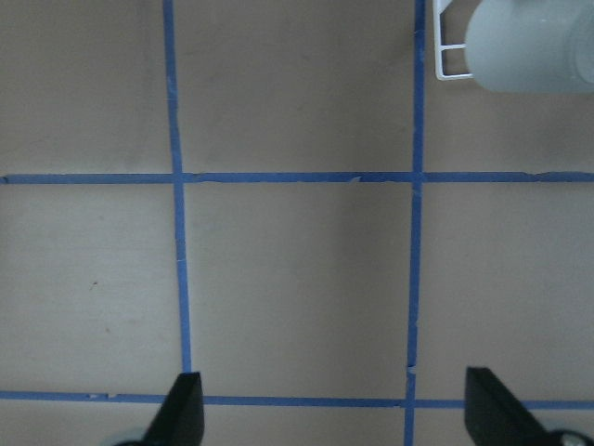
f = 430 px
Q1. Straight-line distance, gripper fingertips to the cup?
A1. 246 mm

